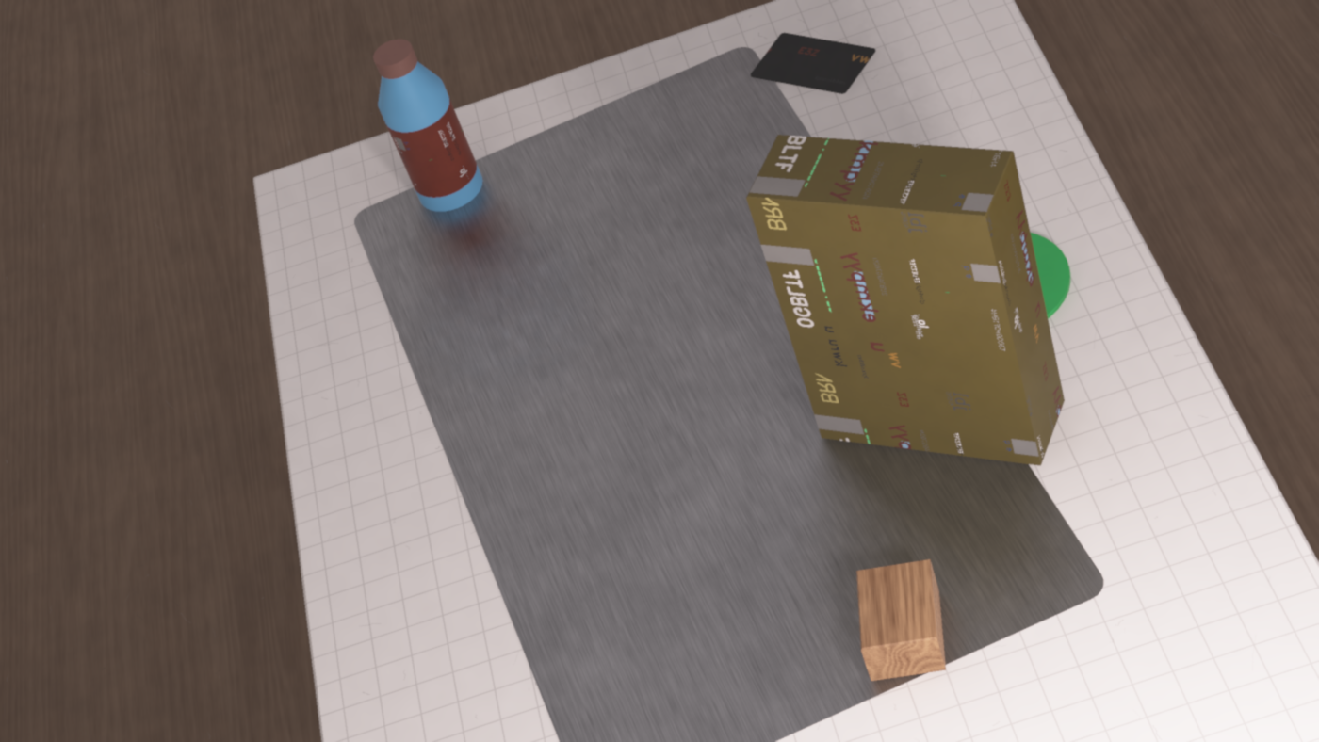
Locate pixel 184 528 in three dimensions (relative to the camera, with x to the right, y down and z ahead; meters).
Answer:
(-0.514, 0.171, 2.614)

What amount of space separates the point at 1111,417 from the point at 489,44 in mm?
1671

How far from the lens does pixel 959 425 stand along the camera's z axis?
5.036 ft

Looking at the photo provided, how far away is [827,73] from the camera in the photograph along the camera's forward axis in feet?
6.097

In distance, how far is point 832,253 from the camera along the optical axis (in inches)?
57.36

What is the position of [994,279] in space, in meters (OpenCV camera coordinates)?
(0.197, -0.054, 1.420)

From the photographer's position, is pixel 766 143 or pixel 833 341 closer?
pixel 833 341

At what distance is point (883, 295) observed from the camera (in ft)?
4.816

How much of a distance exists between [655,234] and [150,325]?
4.068 feet

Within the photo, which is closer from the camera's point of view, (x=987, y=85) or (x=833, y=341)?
(x=833, y=341)

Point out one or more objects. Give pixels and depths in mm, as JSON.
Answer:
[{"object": "block", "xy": [900, 620], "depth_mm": 1439}, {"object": "card", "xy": [813, 63], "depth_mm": 1871}]

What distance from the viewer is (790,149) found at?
57.76 inches

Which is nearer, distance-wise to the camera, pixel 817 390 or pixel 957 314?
pixel 957 314

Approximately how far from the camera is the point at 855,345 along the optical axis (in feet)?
4.966

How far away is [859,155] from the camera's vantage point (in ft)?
4.747

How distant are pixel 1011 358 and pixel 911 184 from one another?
13.1cm

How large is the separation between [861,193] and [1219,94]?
135.4 centimetres

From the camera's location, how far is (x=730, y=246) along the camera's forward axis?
1.753 m
